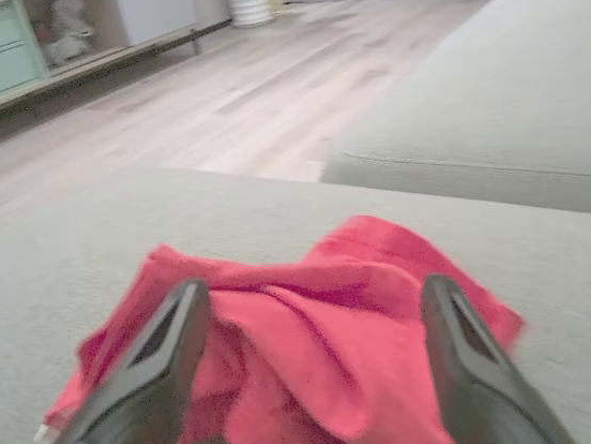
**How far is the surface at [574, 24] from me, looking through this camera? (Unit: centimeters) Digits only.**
85.9

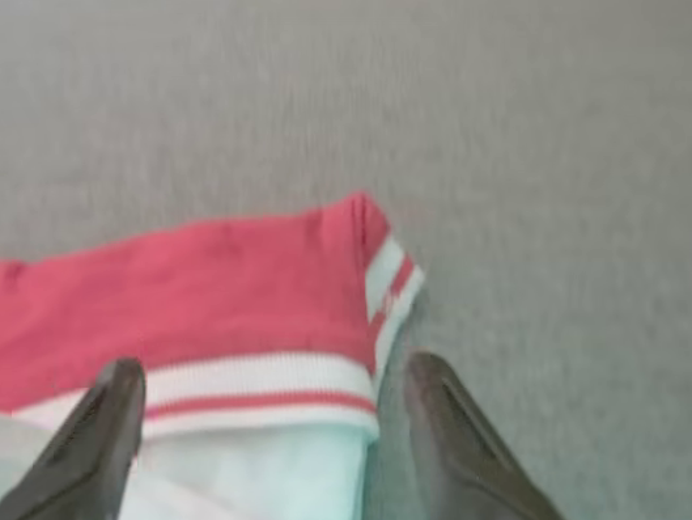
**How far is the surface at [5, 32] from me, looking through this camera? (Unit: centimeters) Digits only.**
29.4

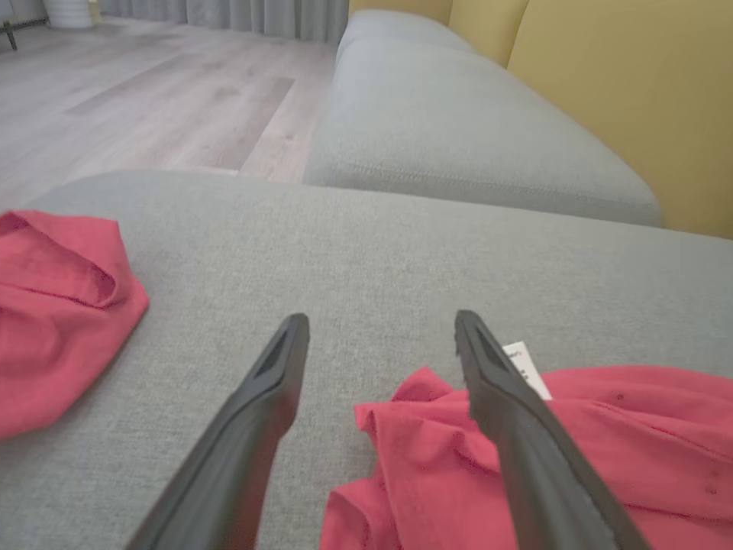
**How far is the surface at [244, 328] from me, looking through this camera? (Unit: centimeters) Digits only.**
20.8

